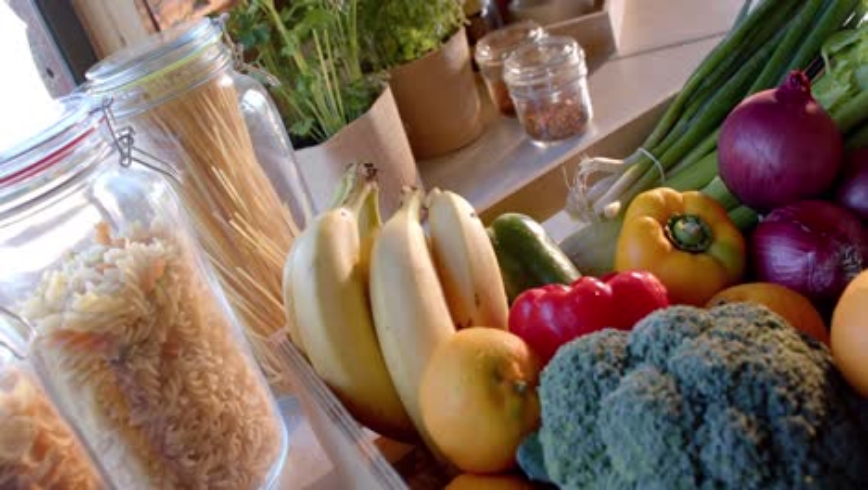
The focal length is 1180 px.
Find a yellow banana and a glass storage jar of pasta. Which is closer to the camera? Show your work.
Yellow banana: at (345, 314), depth ≈ 74.2 cm
Glass storage jar of pasta: at (217, 164), depth ≈ 89.0 cm
Depths: 74.2 < 89.0
Answer: yellow banana
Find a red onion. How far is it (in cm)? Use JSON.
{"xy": [779, 147], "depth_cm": 73.5}
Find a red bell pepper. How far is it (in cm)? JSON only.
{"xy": [583, 309], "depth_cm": 70.2}
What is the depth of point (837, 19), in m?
0.850
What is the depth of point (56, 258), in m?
0.752
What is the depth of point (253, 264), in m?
0.917
